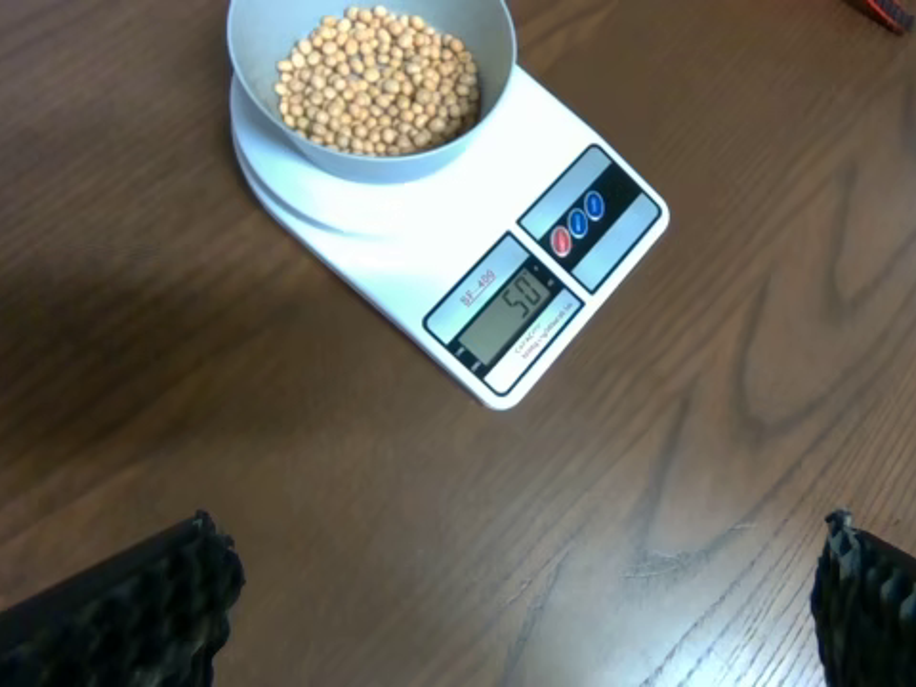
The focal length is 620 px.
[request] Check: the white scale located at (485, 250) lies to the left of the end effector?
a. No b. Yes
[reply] b. Yes
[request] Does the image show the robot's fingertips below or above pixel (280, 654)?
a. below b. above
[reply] b. above
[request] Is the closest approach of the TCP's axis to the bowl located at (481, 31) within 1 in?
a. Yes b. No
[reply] b. No
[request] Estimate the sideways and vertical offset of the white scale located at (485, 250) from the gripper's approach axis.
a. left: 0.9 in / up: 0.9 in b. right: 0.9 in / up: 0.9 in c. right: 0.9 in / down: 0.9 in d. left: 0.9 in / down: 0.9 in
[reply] d. left: 0.9 in / down: 0.9 in
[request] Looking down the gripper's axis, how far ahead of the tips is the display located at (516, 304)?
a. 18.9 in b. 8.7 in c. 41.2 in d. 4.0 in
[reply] b. 8.7 in
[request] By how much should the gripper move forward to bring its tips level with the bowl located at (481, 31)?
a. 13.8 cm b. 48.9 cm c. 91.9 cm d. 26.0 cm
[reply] d. 26.0 cm
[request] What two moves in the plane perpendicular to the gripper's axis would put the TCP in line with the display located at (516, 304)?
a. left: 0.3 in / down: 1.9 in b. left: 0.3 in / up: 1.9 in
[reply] a. left: 0.3 in / down: 1.9 in
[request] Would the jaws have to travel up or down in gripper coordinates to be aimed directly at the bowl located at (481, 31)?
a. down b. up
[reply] b. up
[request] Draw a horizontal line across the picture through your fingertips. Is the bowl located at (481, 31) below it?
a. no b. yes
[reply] a. no
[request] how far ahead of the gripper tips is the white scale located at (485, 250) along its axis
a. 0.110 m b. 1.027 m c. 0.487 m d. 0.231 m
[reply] d. 0.231 m
